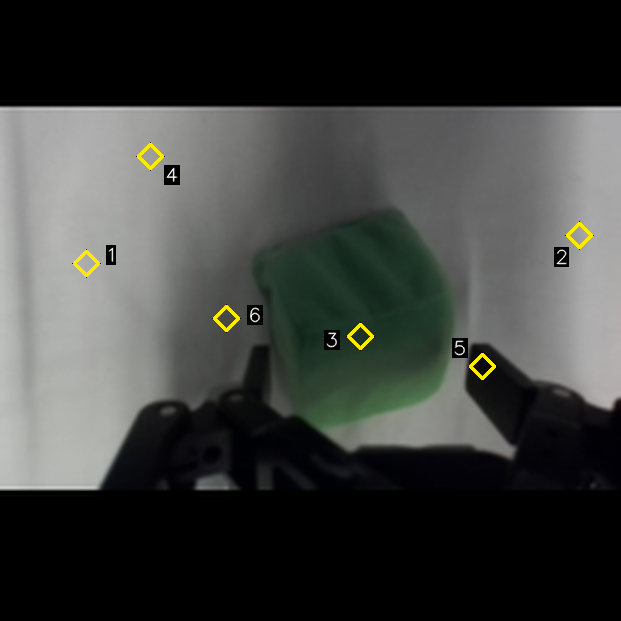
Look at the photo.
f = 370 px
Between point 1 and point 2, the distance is 26.5 centimeters.
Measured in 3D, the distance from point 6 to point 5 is 11.7 centimeters.
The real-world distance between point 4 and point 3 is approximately 13.2 centimeters.
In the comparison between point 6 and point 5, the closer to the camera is point 5.
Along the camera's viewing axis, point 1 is 17.5 centimeters out.
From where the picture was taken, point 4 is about 17.6 centimeters away.
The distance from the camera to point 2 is 21.2 centimeters.
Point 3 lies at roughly 15.2 centimeters from the camera.
